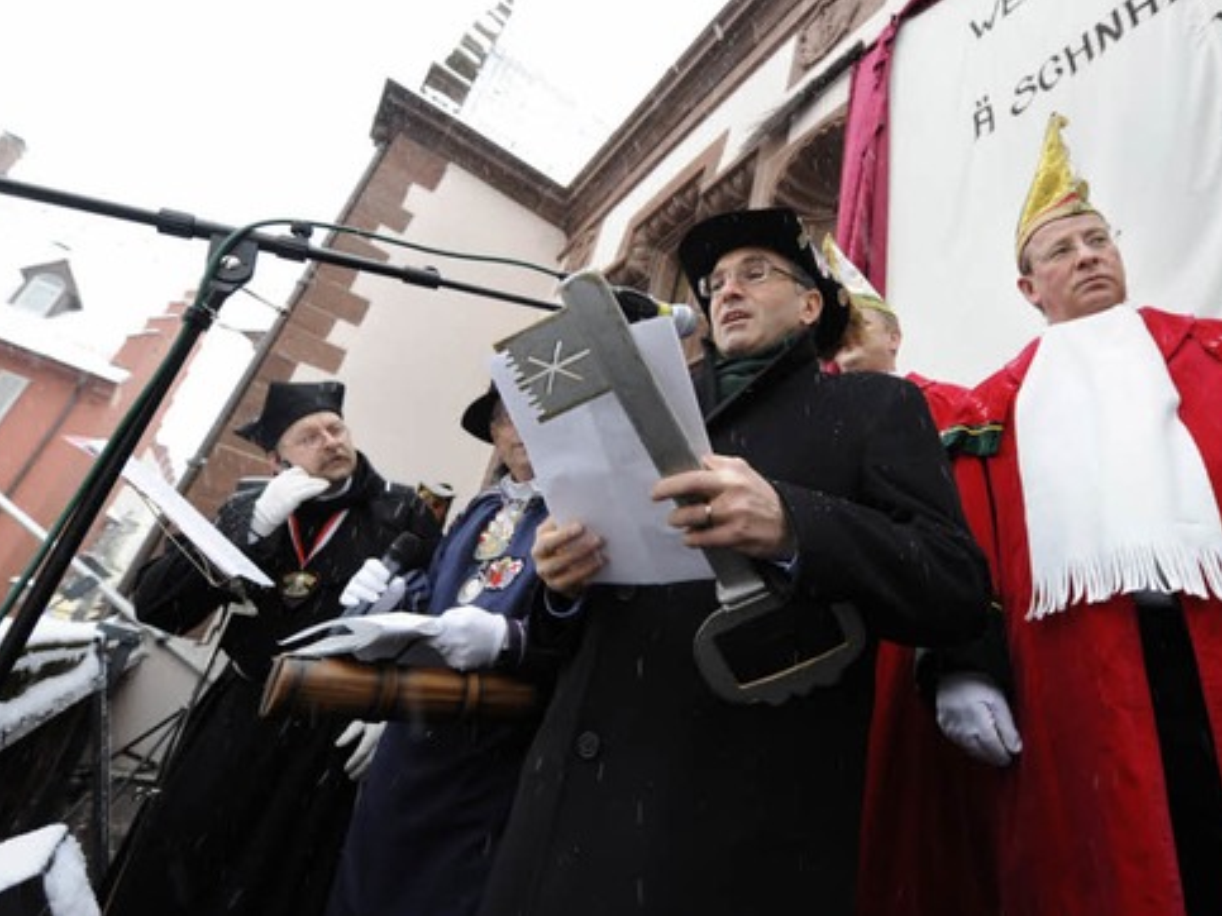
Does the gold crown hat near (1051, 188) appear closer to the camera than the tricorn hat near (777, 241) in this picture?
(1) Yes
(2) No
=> (2)
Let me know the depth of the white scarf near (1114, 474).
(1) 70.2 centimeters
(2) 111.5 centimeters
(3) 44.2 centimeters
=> (2)
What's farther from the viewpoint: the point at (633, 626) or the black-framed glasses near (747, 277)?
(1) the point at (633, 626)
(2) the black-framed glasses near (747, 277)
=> (2)
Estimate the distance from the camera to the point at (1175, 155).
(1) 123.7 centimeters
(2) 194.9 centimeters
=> (2)
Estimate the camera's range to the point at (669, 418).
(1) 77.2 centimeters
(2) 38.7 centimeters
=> (1)
